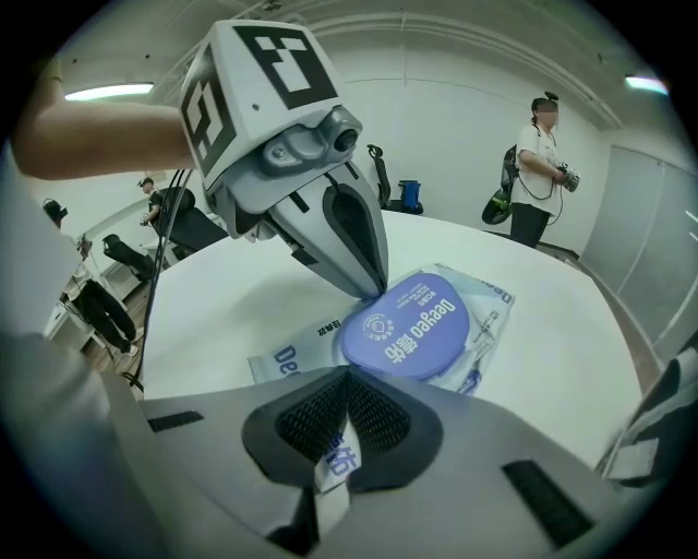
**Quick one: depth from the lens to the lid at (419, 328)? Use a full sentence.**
The camera sees the lid at (419, 328) at a depth of 11.3 cm.

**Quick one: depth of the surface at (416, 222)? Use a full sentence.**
The camera sees the surface at (416, 222) at a depth of 36.6 cm.

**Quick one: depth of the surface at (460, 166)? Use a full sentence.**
The camera sees the surface at (460, 166) at a depth of 178.2 cm.

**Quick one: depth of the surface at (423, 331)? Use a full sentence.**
The camera sees the surface at (423, 331) at a depth of 11.0 cm.

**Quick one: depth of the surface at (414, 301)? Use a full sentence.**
The camera sees the surface at (414, 301) at a depth of 12.7 cm.

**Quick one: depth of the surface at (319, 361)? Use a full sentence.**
The camera sees the surface at (319, 361) at a depth of 12.5 cm.

